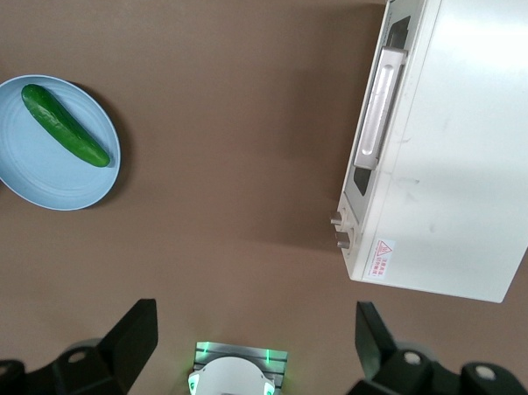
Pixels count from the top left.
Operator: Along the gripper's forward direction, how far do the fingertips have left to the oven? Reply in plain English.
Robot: Approx. 22.2 cm.
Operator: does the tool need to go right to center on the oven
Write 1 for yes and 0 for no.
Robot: 1
